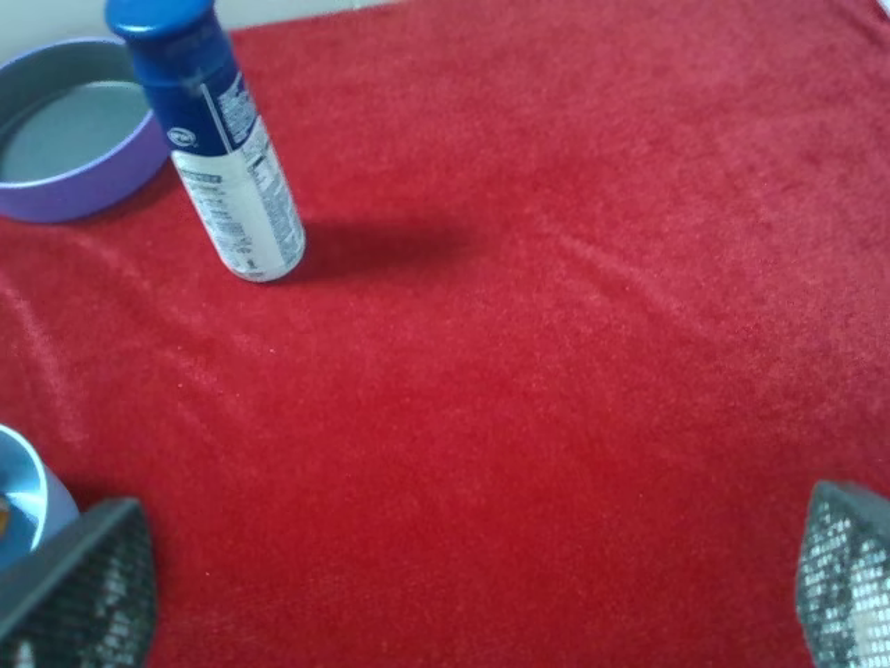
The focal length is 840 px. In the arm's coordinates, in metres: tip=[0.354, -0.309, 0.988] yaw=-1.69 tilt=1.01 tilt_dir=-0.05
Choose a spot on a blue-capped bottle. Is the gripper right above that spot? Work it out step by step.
Blue-capped bottle: pixel (216, 141)
Spot straight below the gripper: below the picture
Error right in the picture: about -0.130 m
Error up in the picture: about 0.268 m
Picture right, in the arm's axes = (cos(yaw), sin(yaw)) = (cos(-1.69), sin(-1.69)) = (-0.119, -0.993)
Picture up, in the arm's axes = (-sin(yaw), cos(yaw)) = (0.993, -0.119)
Move = error right * picture right + error up * picture up = -0.130 * (-0.119, -0.993) + 0.268 * (0.993, -0.119) = (0.282, 0.097) m
Goal = tip + move = (0.354, -0.309) + (0.282, 0.097) = (0.636, -0.212) m
Length of the move = sqrt(0.282^2 + 0.097^2) = 0.298 m
Lined up (within 0.02 m)? 0.298 >= 0.02, so no
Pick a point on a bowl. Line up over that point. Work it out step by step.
Bowl: pixel (24, 486)
Spot straight below the gripper: below the picture
Error right in the picture: about -0.241 m
Error up in the picture: about 0.140 m
Picture right, in the arm's axes = (cos(yaw), sin(yaw)) = (cos(-1.69), sin(-1.69)) = (-0.119, -0.993)
Picture up, in the arm's axes = (-sin(yaw), cos(yaw)) = (0.993, -0.119)
Move = error right * picture right + error up * picture up = -0.241 * (-0.119, -0.993) + 0.140 * (0.993, -0.119) = (0.168, 0.223) m
Goal = tip + move = (0.354, -0.309) + (0.168, 0.223) = (0.522, -0.086) m
Length of the move = sqrt(0.168^2 + 0.223^2) = 0.279 m
Already lined up (within 0.02 m)? 0.279 >= 0.02, so no
